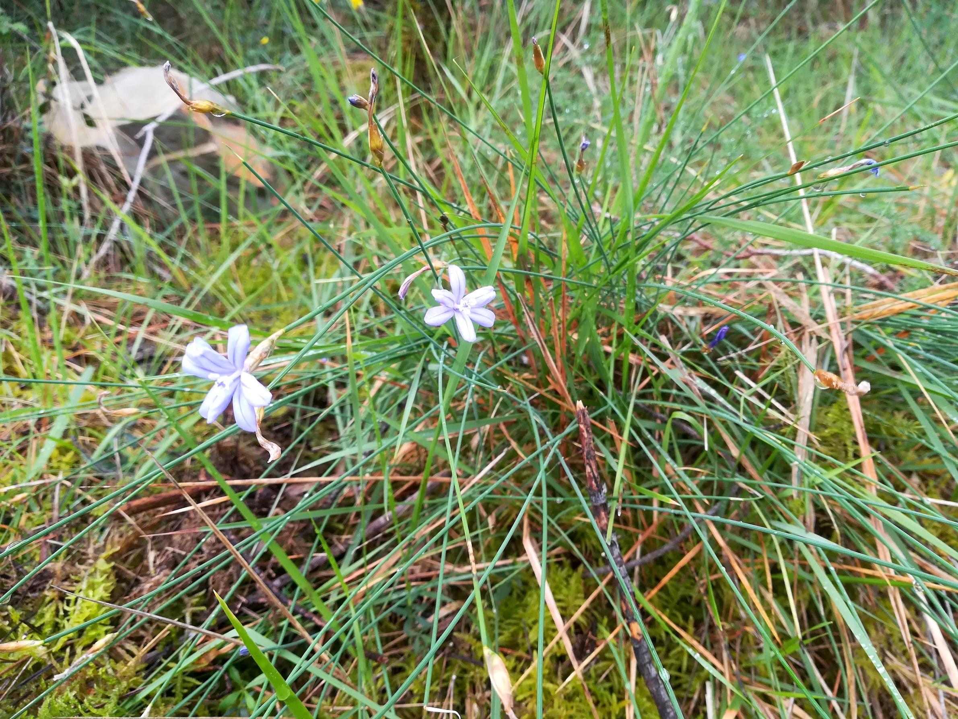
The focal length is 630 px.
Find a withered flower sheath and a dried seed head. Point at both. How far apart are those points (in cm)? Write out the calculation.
Withered flower sheath: at (372, 121), depth ≈ 15.2 cm
Dried seed head: at (192, 102), depth ≈ 15.7 cm
Gap across the image ≈ 4.6 cm
Depth gap = 15.7 - 15.2 = 0.5 cm
Distance = √(gap across the image² + depth gap²) = √(4.6² + 0.5²) = 4.6 cm
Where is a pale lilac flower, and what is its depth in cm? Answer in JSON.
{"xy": [227, 379], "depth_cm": 13.8}
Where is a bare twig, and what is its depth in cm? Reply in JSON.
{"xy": [237, 554], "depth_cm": 16.1}
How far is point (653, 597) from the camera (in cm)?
20.9
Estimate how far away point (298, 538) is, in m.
0.229
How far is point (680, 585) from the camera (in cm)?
21.3
